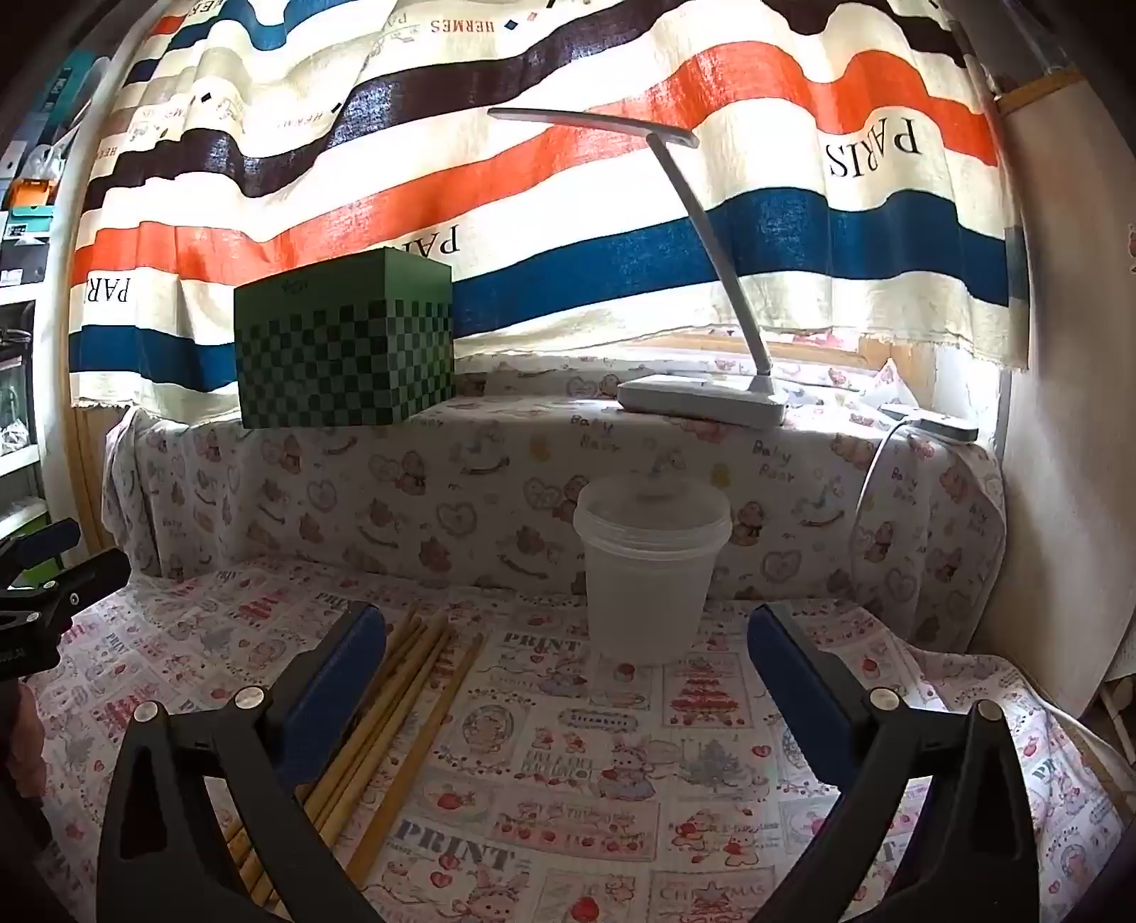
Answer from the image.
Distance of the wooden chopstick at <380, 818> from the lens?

14.0 centimetres

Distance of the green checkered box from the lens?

28.2 centimetres

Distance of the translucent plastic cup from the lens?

22.5 centimetres

